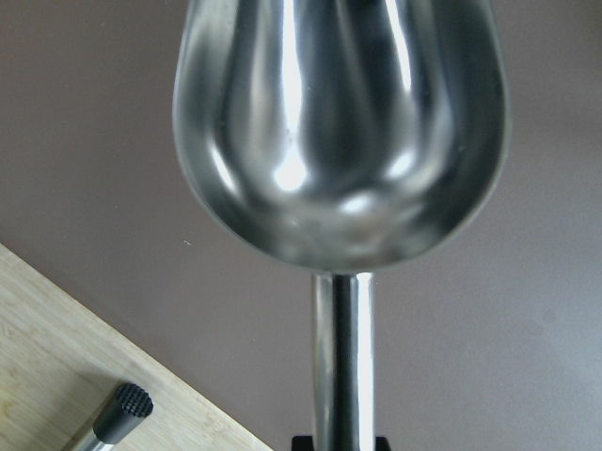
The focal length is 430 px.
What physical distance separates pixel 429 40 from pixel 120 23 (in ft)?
0.84

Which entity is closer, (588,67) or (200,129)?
(200,129)

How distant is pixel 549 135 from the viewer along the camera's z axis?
0.34 metres

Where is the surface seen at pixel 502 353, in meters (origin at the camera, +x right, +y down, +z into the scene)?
(0.173, 0.112, 0.374)

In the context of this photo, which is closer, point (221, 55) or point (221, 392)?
point (221, 55)

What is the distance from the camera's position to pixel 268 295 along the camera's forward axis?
350mm

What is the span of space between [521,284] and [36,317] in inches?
15.15

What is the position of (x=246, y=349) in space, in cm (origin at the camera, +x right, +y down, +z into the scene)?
(-4.5, 10.3, 35.7)

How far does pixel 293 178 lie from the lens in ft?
0.39

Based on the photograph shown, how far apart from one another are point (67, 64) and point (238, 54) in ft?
0.82

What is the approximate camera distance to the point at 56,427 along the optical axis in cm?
34.1

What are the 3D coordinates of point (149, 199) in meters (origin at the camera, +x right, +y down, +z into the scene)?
(-0.116, -0.019, 0.331)

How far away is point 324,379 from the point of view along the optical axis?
0.11 meters

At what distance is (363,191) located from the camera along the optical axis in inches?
4.74

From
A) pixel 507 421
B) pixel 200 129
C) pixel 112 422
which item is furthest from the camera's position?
pixel 507 421

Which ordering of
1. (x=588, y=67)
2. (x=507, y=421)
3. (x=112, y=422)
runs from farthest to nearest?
(x=507, y=421), (x=588, y=67), (x=112, y=422)

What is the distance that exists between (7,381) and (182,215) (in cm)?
18.4

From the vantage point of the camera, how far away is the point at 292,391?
0.37 m

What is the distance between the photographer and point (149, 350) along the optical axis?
0.35 m

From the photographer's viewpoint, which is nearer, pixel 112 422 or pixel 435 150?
pixel 435 150

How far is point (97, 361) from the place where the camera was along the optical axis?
13.14 inches

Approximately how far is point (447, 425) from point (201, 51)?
1.240 feet

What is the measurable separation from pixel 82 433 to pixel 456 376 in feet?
1.01
